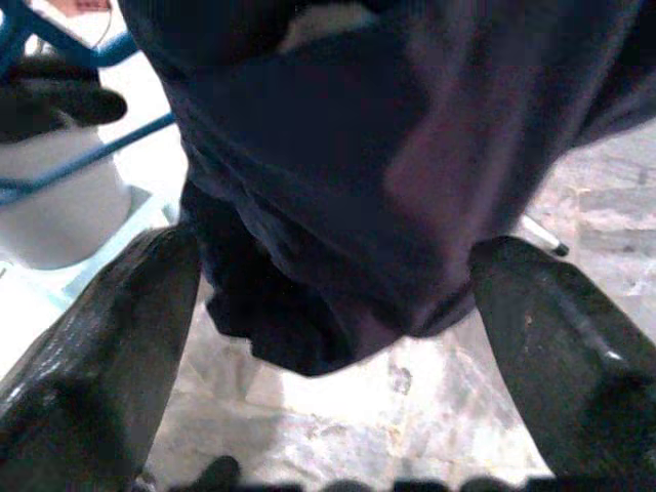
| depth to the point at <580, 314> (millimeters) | 63 |
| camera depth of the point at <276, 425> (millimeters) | 822 |
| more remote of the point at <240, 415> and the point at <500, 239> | point at <240, 415> |
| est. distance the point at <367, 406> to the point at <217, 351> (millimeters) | 352 |
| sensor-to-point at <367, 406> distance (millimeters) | 818 |
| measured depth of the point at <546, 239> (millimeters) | 962 |
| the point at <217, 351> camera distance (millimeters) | 929 |
